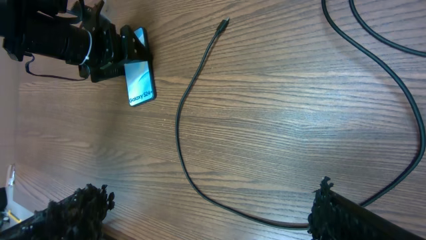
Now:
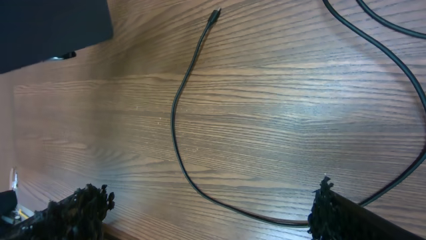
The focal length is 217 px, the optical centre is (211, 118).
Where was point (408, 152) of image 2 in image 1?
[401, 159]
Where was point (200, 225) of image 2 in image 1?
[198, 226]
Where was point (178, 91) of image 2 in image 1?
[184, 94]
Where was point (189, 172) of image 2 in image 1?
[190, 173]
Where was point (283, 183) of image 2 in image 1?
[282, 186]
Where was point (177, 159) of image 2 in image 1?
[179, 160]
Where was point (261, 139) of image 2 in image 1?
[262, 143]
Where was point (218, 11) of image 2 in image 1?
[227, 21]
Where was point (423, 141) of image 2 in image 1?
[415, 149]
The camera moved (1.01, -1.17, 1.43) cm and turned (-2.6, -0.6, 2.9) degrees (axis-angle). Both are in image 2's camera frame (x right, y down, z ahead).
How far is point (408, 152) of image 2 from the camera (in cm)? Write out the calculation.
Match in image 1: (401, 159)
Lens distortion: small
Corrected for the turn = (401, 159) rotated by (2.6, 0.6, -2.9) degrees = (405, 140)
Parallax in y = 140 - 152 = -12 px
Pixels from centre = 140 - 118 = 22 px
Depth = (focal length × move down - pixels from centre × move ahead) / parallax = (217 × (-1.17) - 22 × 1.43) / (-12) = (-253.89 - 31.46) / (-12) = -285.35 / (-12) = 23.8 cm
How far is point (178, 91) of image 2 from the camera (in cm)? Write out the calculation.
Match in image 1: (184, 94)
Lens distortion: small
Corrected for the turn = (184, 94) rotated by (2.6, 0.6, -2.9) degrees = (185, 85)
Parallax in x = 185 - 178 = 7 px, too small to triangulate
Depth by eye ≈ 37.3 cm
